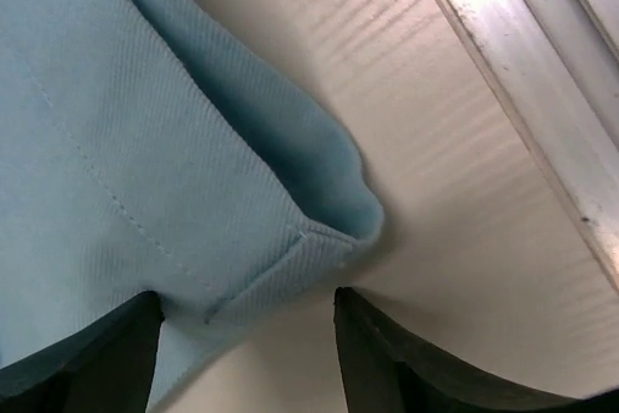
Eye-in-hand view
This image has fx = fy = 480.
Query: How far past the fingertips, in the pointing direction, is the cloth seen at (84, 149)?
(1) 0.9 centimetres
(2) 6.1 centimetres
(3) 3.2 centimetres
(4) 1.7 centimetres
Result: (3) 3.2 centimetres
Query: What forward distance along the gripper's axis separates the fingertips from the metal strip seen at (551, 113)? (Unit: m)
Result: 0.018 metres
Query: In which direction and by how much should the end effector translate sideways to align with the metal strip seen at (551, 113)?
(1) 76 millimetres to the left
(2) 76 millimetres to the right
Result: (2) 76 millimetres to the right
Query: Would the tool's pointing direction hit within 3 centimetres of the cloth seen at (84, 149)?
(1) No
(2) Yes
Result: (1) No
